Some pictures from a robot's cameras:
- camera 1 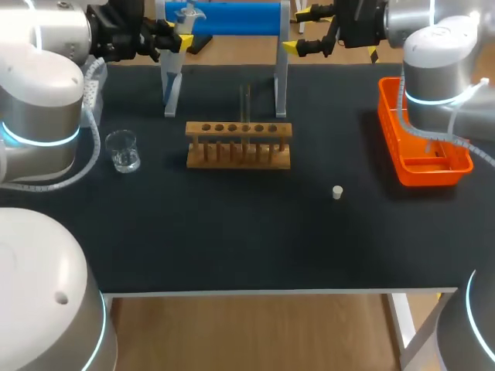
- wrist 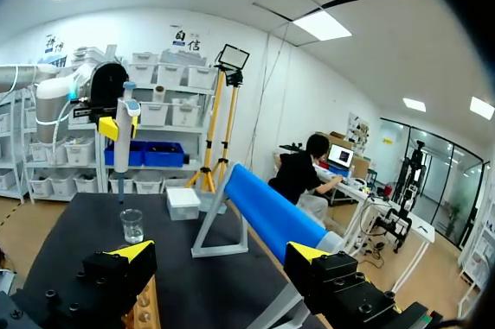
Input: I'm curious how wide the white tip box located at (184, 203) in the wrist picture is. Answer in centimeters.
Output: 11.6
